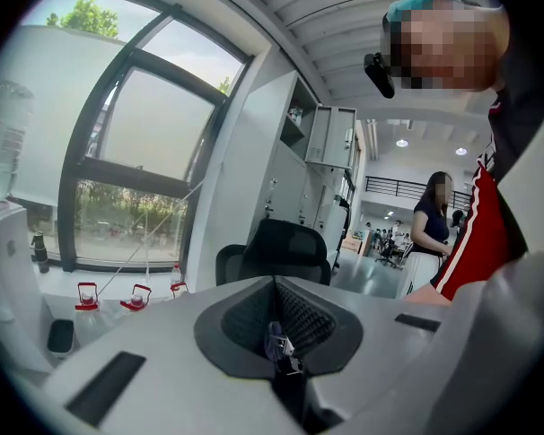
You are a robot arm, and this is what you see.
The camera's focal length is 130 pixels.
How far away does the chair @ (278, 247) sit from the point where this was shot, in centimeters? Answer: 53.6 centimeters
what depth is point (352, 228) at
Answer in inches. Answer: 187.2 inches
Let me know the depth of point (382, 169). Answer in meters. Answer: 4.471 meters
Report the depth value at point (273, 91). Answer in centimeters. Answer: 58.8 centimeters
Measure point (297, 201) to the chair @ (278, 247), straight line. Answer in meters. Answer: 0.336 meters
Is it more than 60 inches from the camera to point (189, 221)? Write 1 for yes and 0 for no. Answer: 0
